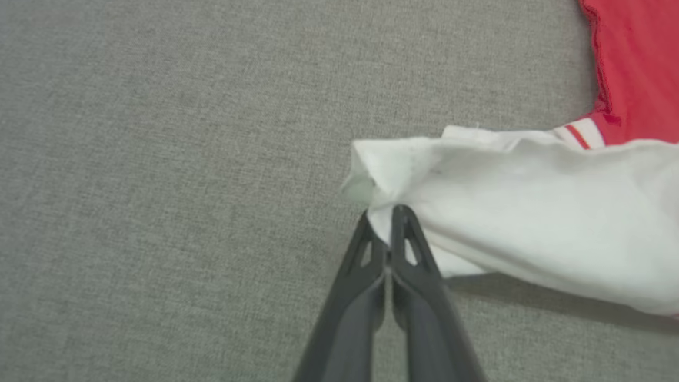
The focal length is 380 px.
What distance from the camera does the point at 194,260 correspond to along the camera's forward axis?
14.9 centimetres

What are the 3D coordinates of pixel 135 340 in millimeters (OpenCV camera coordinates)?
(-73, 54, 139)

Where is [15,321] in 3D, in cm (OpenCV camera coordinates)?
(-11.9, 4.8, 14.3)

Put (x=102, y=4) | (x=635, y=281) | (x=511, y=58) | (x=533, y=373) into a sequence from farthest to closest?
1. (x=102, y=4)
2. (x=511, y=58)
3. (x=533, y=373)
4. (x=635, y=281)

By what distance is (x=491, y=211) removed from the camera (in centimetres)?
10.7

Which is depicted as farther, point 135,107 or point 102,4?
point 102,4

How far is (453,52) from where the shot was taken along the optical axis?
187 millimetres

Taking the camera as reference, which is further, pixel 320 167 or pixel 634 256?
pixel 320 167

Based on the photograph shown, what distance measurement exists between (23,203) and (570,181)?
20.7cm

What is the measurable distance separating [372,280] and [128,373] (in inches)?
4.37

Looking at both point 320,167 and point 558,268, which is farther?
point 320,167

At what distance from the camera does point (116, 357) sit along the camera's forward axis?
0.138 metres

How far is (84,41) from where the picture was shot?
20.0cm

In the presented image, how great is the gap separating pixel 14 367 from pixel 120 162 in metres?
0.084

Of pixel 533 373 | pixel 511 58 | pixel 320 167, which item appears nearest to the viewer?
pixel 533 373

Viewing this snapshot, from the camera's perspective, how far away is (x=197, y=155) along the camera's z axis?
0.166 m

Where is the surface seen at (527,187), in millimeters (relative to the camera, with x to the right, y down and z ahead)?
(59, -1, 112)

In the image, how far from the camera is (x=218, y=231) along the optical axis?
152mm

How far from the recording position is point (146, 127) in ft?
0.567

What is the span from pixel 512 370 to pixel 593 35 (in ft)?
0.572

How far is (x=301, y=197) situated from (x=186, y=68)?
0.298ft

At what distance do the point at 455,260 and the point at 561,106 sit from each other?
0.366ft

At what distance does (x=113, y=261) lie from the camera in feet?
0.490
